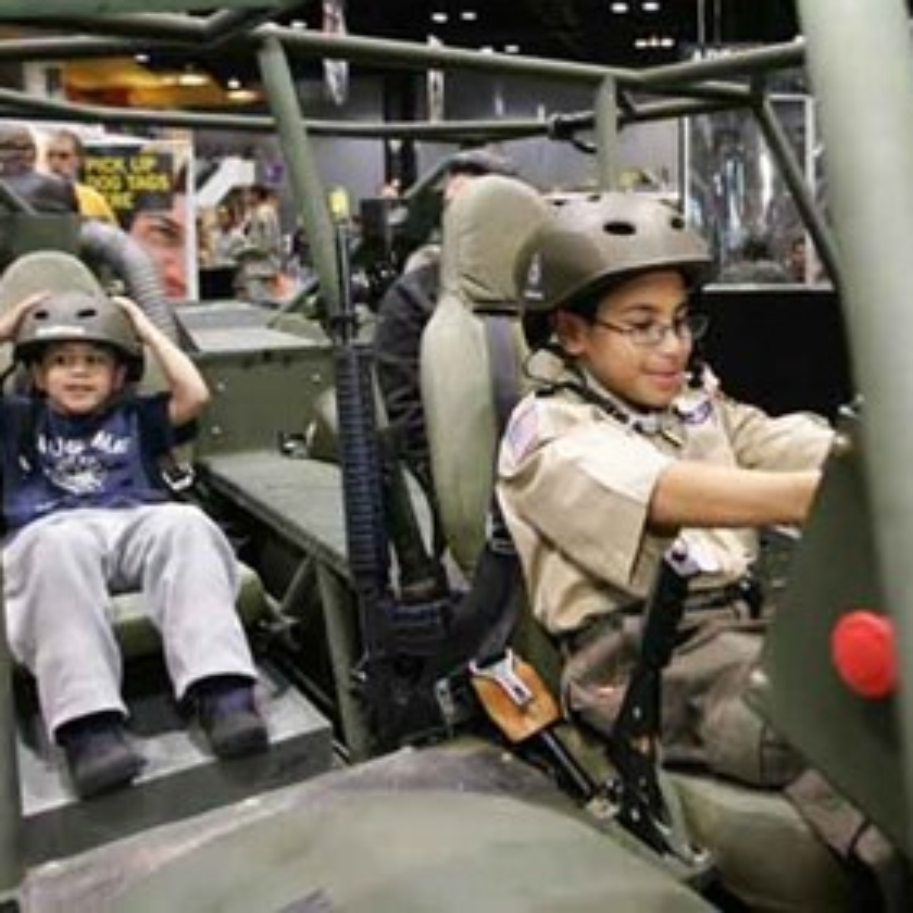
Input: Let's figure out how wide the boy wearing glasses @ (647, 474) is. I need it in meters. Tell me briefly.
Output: Around 0.4 m across.
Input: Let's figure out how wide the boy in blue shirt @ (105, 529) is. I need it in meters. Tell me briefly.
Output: Around 0.3 m across.
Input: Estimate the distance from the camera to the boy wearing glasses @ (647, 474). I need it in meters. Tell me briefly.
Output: 2.4 m, roughly.
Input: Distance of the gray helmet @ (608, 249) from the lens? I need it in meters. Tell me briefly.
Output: That's 2.6 m.
